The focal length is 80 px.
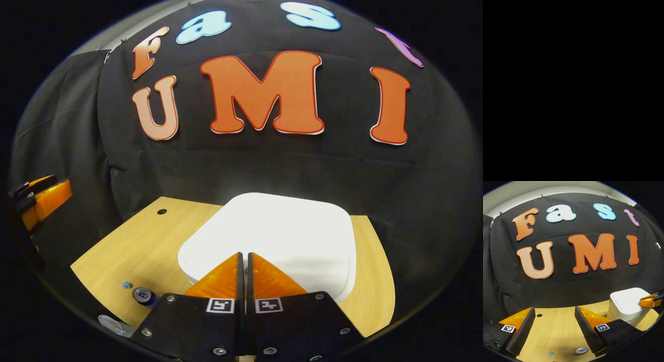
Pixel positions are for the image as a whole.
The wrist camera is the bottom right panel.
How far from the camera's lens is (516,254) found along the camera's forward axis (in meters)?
0.517

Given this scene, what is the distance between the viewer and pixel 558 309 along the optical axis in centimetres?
57.8

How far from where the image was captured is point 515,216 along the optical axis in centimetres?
43.3

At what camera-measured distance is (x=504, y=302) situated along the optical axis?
0.472 metres

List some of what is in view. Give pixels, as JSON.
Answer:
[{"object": "pop can", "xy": [580, 351]}, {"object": "bin", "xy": [626, 304]}]

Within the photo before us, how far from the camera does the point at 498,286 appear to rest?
1.464 feet

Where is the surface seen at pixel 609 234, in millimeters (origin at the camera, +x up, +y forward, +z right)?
(301, 486, 285)

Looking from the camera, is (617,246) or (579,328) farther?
(617,246)

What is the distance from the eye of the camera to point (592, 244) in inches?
19.42

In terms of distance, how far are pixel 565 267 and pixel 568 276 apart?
3.04 inches

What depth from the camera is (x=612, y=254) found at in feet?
1.681

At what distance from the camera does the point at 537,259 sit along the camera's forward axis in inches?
20.34

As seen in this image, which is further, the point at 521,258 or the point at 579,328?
the point at 521,258

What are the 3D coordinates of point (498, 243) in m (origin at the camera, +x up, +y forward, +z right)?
(0.305, 0.437, -0.645)

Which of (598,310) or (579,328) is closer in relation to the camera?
(579,328)

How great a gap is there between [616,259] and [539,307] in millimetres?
761

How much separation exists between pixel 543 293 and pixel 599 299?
45.8 cm

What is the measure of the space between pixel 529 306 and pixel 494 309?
0.329 m
